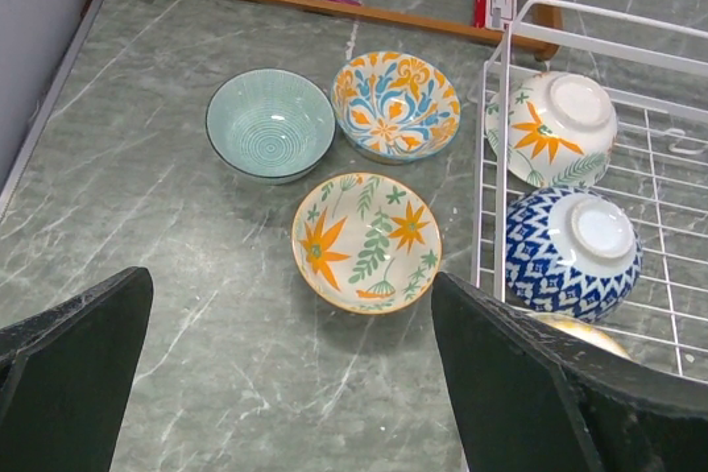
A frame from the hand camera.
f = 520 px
Tell me whether the white bowl at (563, 119) is left or right of the end effector.
Right.
Work out how far the white bowl at (563, 119) is from the camera's viewpoint.
42.4 cm.
How far to the side of the end effector does the teal bowl at (270, 119) lie?
2.6 cm left.
How far left or right should I steer the arm to line up with the blue-and-white bowl at (575, 255)?
20.2 cm right.
Tool tip moves 12 cm along its heading. Still short of the floral bowl at (367, 241) afterwards?
Yes.
